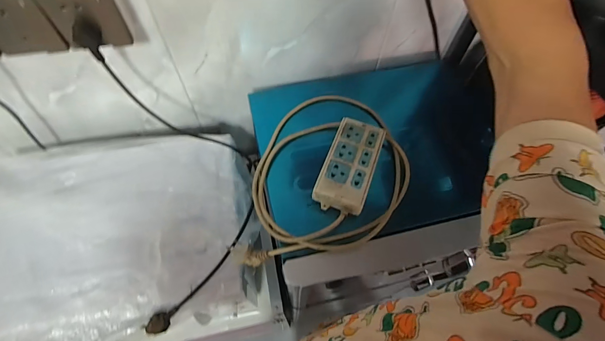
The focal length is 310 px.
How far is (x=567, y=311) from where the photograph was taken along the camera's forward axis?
0.563ft

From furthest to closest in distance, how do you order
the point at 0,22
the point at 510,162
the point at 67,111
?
1. the point at 67,111
2. the point at 0,22
3. the point at 510,162

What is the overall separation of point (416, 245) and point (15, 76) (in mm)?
1093

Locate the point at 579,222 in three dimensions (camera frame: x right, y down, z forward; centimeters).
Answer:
(17.3, 3.2, 19.5)

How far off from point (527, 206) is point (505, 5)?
6.35 inches

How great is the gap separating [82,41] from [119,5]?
2.97 inches

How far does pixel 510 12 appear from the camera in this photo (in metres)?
0.25

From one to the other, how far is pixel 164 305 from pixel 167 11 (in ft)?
1.48

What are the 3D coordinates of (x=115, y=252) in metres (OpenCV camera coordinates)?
(-0.304, 0.134, 0.508)

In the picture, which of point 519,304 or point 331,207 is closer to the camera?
point 519,304

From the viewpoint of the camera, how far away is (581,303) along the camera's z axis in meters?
0.17

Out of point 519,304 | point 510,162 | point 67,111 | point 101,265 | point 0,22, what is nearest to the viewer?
point 519,304

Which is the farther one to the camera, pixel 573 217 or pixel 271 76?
pixel 271 76

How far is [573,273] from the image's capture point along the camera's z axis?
18.1 cm

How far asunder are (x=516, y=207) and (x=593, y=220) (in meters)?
0.04

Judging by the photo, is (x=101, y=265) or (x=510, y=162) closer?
(x=510, y=162)

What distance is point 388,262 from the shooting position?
1.13m

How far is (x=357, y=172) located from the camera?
47.4cm

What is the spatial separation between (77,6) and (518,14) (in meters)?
0.49

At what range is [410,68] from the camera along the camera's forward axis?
2.313ft

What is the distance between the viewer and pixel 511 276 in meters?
0.21

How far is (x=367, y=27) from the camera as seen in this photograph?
1.933ft

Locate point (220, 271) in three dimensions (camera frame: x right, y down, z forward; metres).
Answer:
(-0.133, 0.163, 0.506)
